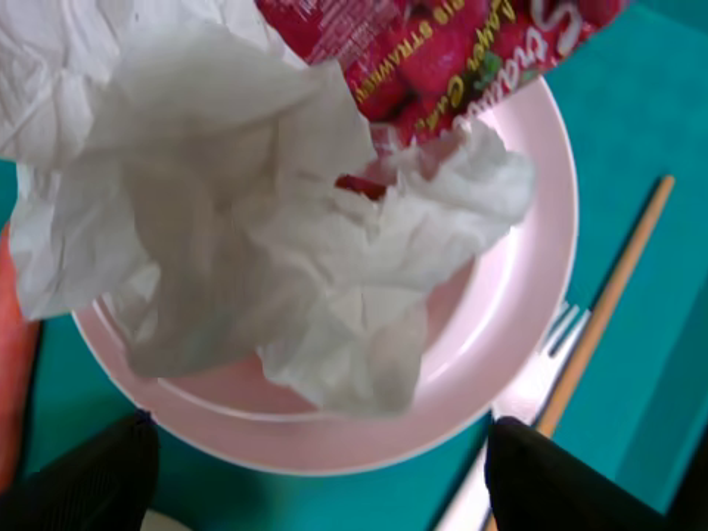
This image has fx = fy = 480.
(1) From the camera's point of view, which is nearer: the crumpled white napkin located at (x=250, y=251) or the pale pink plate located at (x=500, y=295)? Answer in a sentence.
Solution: Pretty sure it's the crumpled white napkin.
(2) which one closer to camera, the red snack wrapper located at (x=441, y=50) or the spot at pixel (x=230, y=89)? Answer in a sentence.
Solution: The spot at pixel (x=230, y=89) is nearer.
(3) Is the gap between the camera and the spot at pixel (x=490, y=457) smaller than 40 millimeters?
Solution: no
